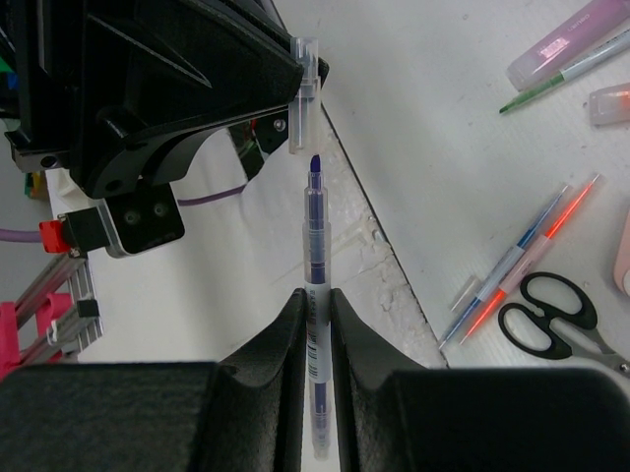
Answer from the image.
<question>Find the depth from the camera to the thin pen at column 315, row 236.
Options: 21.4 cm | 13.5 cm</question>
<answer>13.5 cm</answer>
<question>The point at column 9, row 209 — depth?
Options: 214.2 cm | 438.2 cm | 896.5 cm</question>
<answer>214.2 cm</answer>
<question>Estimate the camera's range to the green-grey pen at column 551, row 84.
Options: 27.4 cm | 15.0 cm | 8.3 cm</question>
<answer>27.4 cm</answer>
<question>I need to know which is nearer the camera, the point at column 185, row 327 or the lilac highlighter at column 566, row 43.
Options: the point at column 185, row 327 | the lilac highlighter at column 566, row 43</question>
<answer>the lilac highlighter at column 566, row 43</answer>
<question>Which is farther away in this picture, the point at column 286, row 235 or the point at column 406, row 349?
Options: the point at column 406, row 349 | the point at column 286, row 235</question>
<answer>the point at column 286, row 235</answer>
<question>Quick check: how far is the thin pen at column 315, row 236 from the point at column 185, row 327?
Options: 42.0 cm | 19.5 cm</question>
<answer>42.0 cm</answer>
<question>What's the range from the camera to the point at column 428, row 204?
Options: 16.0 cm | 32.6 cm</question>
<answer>32.6 cm</answer>
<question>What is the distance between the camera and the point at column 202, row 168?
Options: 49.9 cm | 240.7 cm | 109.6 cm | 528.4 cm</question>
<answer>49.9 cm</answer>
